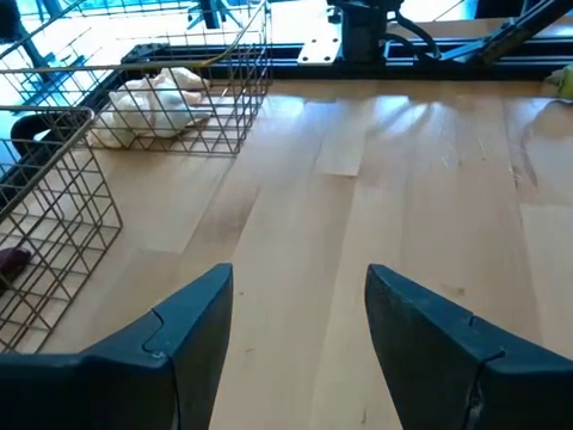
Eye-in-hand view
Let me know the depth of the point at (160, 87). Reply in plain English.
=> About 45.9 cm from the camera.
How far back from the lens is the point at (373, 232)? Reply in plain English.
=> The camera is 34.1 cm from the point at (373, 232).
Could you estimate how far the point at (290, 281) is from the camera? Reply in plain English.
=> Close to 31.6 cm.
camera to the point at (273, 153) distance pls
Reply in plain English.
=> The camera is 43.3 cm from the point at (273, 153).
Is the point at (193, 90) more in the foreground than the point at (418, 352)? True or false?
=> False
